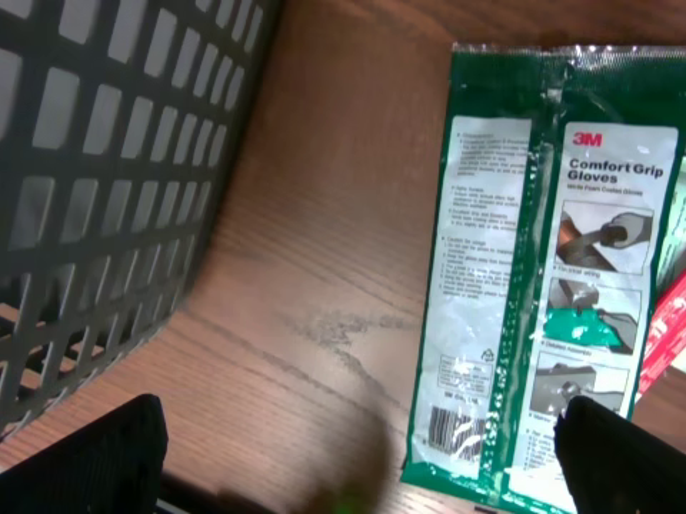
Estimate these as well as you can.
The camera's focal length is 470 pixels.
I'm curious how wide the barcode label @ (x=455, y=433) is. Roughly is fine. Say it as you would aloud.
three centimetres
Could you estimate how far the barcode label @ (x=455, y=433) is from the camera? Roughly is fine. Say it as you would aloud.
thirty-two centimetres
